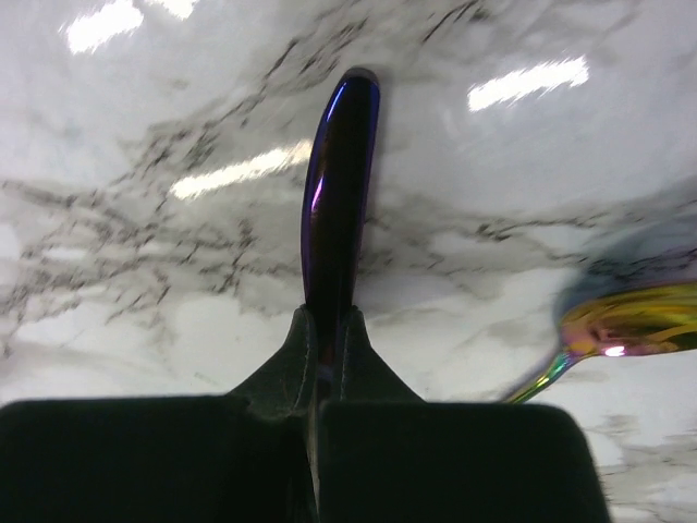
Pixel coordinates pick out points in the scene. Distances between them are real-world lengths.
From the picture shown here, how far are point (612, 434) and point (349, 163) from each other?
16.9 centimetres

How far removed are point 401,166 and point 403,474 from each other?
92 mm

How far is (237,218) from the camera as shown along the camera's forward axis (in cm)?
12.9

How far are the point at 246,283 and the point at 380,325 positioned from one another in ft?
0.16

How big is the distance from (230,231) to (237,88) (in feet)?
0.15

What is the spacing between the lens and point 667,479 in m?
0.20

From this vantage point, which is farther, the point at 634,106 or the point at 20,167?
the point at 20,167

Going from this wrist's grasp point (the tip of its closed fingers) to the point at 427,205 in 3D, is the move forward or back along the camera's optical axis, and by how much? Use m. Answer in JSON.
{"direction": "back", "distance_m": 0.030}

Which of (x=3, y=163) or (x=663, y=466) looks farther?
(x=663, y=466)

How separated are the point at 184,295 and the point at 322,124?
0.09 m

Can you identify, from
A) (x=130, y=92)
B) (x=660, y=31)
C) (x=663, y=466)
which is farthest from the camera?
(x=663, y=466)

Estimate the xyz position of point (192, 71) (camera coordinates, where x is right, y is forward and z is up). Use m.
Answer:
(-0.038, 0.102, 0.046)

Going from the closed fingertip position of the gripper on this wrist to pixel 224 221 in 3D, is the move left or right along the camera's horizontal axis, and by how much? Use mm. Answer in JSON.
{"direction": "left", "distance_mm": 33}

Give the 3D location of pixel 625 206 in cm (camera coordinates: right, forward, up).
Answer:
(7.2, 11.2, 1.5)

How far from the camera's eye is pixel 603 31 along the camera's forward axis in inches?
3.41

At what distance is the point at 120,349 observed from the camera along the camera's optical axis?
0.606 feet

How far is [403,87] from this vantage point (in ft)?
0.32

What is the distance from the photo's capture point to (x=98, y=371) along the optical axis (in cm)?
20.0

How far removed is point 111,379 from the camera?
204 mm

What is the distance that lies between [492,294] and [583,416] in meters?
0.08

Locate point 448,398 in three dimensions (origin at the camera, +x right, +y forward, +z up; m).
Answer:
(0.041, 0.180, -0.057)

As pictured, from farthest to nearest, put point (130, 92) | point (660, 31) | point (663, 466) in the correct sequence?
point (663, 466)
point (130, 92)
point (660, 31)

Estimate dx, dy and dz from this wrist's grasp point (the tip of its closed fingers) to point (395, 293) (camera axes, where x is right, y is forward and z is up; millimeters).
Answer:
(21, -6, 10)

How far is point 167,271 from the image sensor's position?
0.488 ft

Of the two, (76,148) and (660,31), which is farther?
(76,148)

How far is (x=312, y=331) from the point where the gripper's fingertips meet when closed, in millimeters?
28

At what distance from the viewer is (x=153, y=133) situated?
4.49 inches
